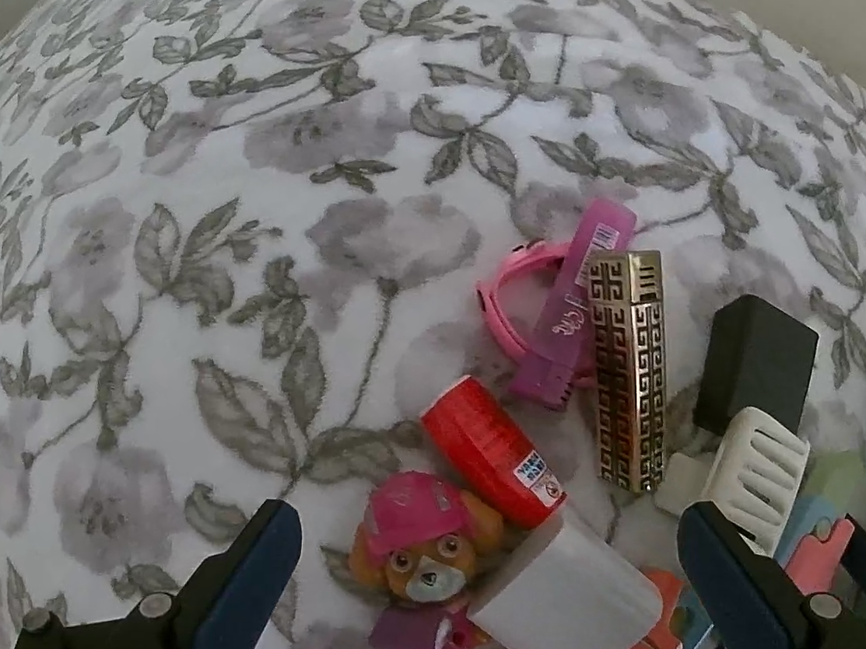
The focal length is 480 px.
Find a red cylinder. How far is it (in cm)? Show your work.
Location: (468, 426)
Edges: (465, 479), (522, 432)
Size in pixels = sqrt((522 - 465)^2 + (479 - 432)^2) = 74 px
Real size ≈ 2.3 cm
Depth = focal length * real size / size in pixels = 480 * 2.3 / 74 = 14.9 cm
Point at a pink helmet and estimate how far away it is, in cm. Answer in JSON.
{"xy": [411, 510], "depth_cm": 12.6}
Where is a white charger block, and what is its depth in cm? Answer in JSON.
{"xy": [567, 605], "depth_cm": 11.7}
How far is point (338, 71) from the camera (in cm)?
20.5
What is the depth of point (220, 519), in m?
0.148
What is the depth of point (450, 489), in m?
0.138
